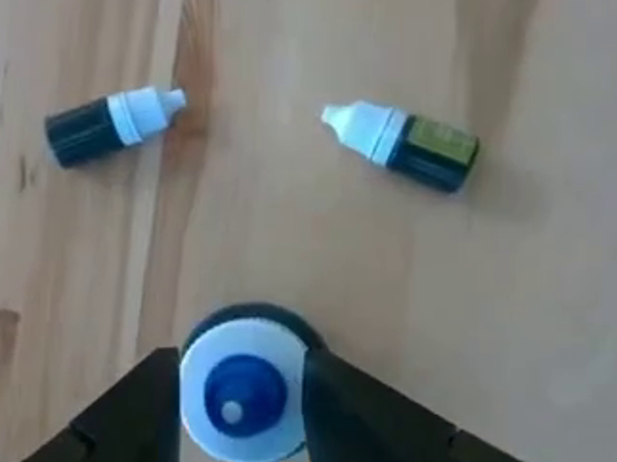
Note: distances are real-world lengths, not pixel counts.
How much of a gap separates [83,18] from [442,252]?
15.5 centimetres

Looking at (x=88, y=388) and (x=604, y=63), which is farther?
(x=604, y=63)

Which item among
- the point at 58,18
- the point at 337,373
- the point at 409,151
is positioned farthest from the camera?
the point at 58,18

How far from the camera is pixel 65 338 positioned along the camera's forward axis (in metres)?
0.208

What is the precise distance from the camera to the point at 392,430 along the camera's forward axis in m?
0.077

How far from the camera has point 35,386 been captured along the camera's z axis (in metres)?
0.204

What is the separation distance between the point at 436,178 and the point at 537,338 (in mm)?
62

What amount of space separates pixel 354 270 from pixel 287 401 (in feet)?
0.358

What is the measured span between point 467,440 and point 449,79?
17.1 cm

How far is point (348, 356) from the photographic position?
0.211 meters

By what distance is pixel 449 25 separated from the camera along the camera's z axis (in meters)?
0.230

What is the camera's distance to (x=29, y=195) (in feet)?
0.707

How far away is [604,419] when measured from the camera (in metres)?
0.211

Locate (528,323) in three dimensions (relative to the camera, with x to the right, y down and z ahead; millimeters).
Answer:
(70, 31, 215)

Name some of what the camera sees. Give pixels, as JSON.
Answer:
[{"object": "blue-topped bottle", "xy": [241, 390]}]

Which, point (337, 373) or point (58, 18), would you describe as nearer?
point (337, 373)

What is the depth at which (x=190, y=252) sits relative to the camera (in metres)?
0.214

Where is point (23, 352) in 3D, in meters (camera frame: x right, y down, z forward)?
(-0.102, 0.043, 0.206)
